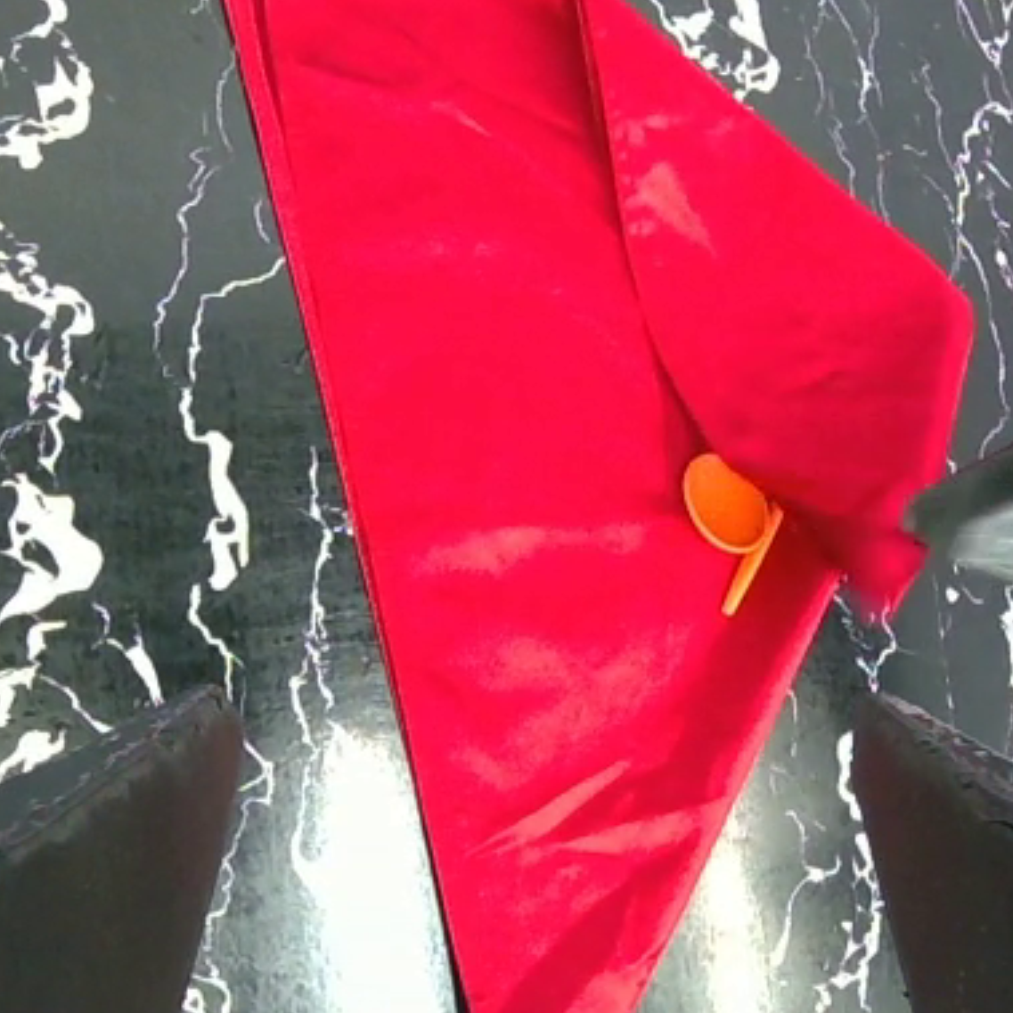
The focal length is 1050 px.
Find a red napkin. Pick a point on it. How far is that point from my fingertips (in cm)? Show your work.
Where the fingertips would meet: at (551, 714), depth ≈ 14.9 cm
Red napkin: at (575, 281), depth ≈ 40.7 cm
Ahead = object depth - fingertip depth = 40.7 - 14.9 = 25.8 cm
Right of the fingertips ≈ 0.6 cm
Down from the fingertips ≈ -13.5 cm
Distance = √(ahead² + right² + down²) = √(25.8² + 0.6² + (-13.5)²) = 29.1 cm
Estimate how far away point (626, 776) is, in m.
0.386
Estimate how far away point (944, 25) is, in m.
0.512
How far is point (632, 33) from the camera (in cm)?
42.9
